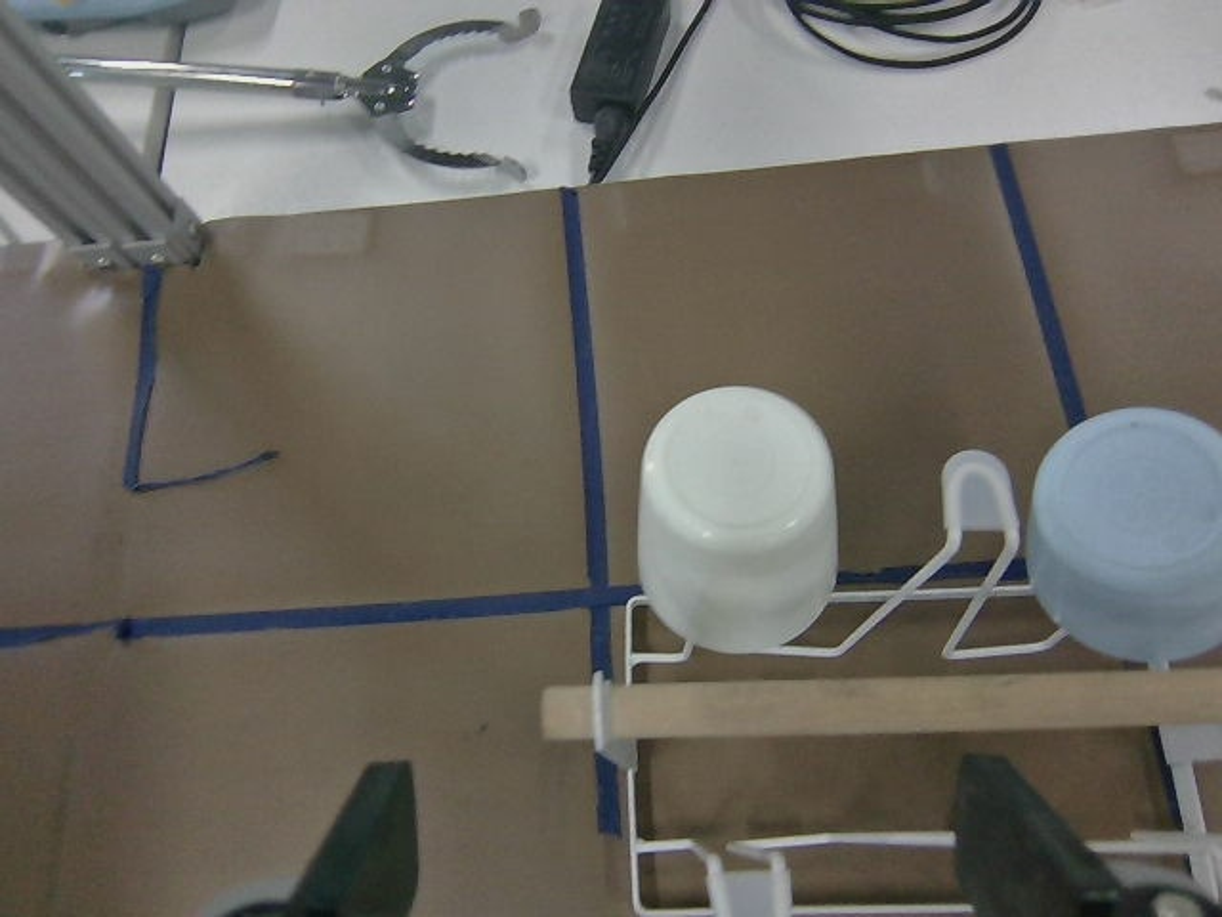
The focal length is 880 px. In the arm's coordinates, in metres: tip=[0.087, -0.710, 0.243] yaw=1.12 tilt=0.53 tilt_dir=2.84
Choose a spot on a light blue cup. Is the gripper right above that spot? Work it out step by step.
Light blue cup: at (1127, 505)
Where the gripper would land: (701, 830)
Gap right in the image ≈ 0.135 m
Gap up in the image ≈ 0.082 m
Image right, in the arm's axes = (cos(yaw), sin(yaw)) = (cos(1.12), sin(1.12)) = (0.436, 0.900)
Image up, in the arm's axes = (-sin(yaw), cos(yaw)) = (-0.900, 0.436)
Move = gap right · image right + gap up · image up = 0.135 · (0.436, 0.900) + 0.082 · (-0.900, 0.436) = (-0.015, 0.157) m
Goal = tip + move = (0.087, -0.710) + (-0.015, 0.157) = (0.072, -0.553) m
Length of the move = √((-0.015)² + 0.157²) = 0.158 m
Lined up (within 0.02 m)? 0.158 ≥ 0.02, so no
